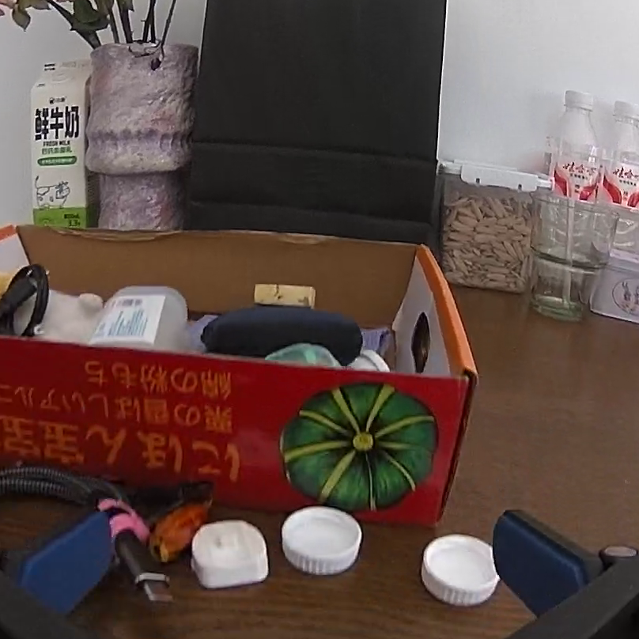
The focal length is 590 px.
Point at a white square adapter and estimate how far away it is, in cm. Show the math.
Position in the image: (228, 555)
Edge pixels: (190, 558), (267, 549)
Apparent size = sqrt((267 - 190)^2 + (558 - 549)^2) = 78 px
Real size ≈ 2.9 cm
Distance from the camera = focal length * real size / apparent size = 590 * 2.9 / 78 = 21.9 cm
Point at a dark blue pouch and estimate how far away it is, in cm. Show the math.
Position in the image: (280, 331)
Edge pixels: (204, 326), (362, 339)
Apparent size = sqrt((362 - 204)^2 + (339 - 326)^2) = 159 px
Real size ≈ 7.4 cm
Distance from the camera = focal length * real size / apparent size = 590 * 7.4 / 159 = 27.5 cm
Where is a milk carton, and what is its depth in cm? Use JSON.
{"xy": [58, 156], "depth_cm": 63.7}
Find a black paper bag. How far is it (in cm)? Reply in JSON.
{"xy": [319, 96], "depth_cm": 54.8}
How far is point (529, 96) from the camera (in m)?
0.596
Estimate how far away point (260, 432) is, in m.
0.226
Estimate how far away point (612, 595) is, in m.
0.071
